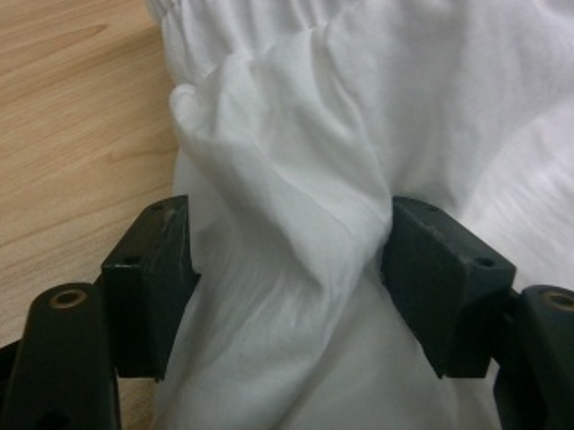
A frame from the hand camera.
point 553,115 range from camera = 12.1 centimeters
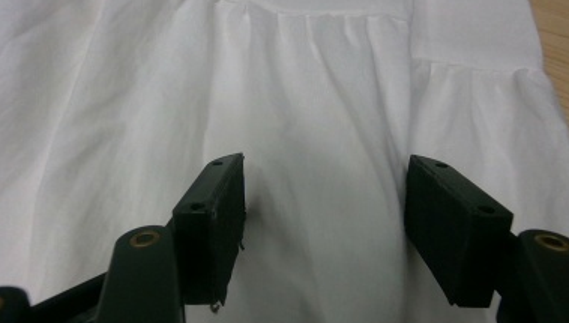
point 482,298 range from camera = 7.1 centimeters
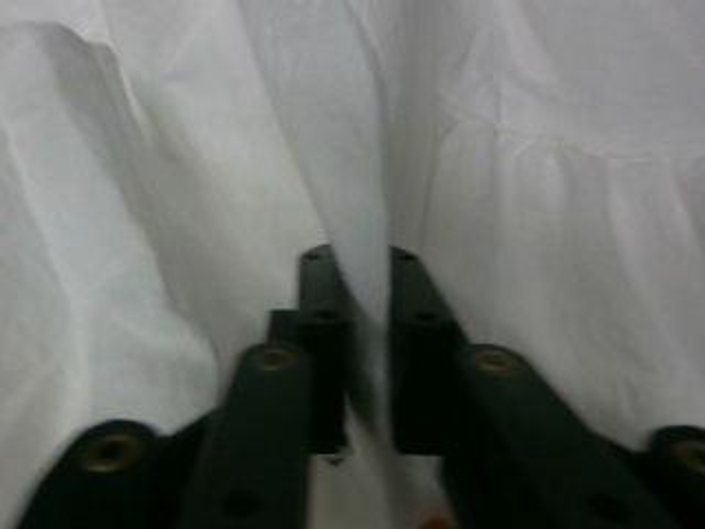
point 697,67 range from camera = 16.5 centimeters
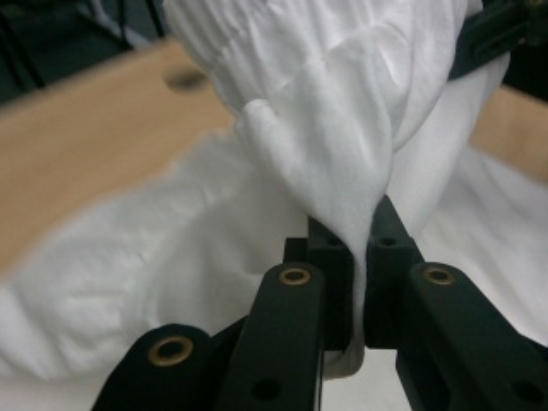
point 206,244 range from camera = 28.2 centimeters
